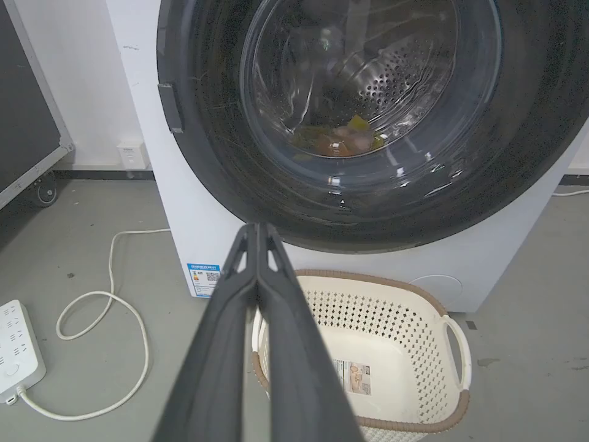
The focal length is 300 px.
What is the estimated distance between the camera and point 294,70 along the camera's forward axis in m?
0.396

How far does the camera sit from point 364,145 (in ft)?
1.505

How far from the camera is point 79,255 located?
2.694 feet

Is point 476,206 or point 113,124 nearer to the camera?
point 476,206

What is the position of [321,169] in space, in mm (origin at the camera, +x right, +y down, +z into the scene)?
(43, -82, 484)

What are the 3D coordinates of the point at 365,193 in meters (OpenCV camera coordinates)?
(0.106, -0.041, 0.462)

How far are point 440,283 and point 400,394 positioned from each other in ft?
0.706

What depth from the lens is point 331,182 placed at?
48.5cm

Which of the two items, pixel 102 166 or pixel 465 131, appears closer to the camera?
pixel 465 131

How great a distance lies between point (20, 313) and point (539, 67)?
103.4 cm

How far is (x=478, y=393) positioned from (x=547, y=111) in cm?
48.8

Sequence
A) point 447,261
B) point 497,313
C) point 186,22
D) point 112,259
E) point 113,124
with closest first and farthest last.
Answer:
point 186,22, point 447,261, point 497,313, point 112,259, point 113,124

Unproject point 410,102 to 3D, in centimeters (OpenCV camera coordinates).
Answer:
(15.5, -15.9, 41.5)

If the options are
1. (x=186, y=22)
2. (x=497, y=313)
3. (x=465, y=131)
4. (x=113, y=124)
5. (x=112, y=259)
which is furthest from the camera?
(x=113, y=124)

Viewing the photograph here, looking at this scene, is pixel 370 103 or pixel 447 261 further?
pixel 447 261

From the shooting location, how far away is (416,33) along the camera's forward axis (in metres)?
0.360

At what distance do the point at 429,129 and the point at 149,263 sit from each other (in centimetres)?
73.3

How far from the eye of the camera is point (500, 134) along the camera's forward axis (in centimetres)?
38.2

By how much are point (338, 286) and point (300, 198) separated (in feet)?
0.709

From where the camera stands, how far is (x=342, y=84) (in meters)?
0.409

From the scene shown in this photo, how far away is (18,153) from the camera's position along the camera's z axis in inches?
32.23

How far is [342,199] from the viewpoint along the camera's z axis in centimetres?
46.5

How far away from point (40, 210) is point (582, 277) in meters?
1.649
